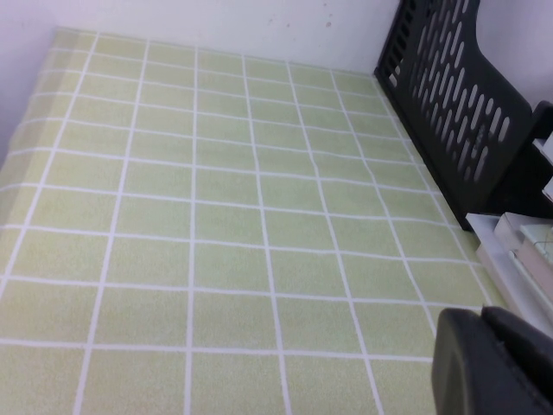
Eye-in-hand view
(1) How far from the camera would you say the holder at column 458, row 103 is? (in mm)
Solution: ~442 millimeters
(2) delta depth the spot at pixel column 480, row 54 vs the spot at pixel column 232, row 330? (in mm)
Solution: ~131 millimeters
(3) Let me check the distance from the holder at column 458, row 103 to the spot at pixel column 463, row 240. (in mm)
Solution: ~121 millimeters
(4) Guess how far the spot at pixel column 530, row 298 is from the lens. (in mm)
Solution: ~331 millimeters
